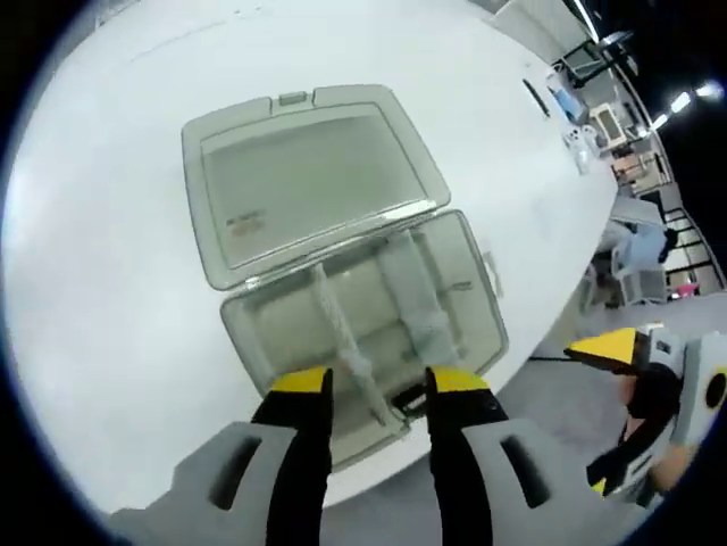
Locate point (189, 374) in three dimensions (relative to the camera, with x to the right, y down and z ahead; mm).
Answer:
(-129, 76, 119)

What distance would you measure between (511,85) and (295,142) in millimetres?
501

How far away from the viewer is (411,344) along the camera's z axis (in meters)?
0.182

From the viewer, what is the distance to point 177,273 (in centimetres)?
12.6

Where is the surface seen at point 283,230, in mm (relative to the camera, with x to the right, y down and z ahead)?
(-53, -21, 134)

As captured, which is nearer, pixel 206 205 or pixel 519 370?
pixel 206 205

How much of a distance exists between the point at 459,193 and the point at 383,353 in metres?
0.165

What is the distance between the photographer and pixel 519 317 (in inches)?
9.31

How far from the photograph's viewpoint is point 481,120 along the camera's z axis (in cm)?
26.3

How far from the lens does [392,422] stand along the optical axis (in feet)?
0.414

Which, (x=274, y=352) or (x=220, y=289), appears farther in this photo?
(x=274, y=352)

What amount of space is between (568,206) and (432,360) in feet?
1.345

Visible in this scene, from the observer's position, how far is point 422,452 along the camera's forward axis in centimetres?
17.3

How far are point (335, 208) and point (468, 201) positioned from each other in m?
0.143

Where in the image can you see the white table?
(109, 295)

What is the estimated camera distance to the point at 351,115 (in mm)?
171

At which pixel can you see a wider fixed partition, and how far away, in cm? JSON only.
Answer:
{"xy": [415, 299], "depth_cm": 15.6}

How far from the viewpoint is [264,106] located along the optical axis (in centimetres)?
12.7

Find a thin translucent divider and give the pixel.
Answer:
[342,340]

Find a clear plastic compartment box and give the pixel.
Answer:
(476, 299)

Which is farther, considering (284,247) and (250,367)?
(284,247)
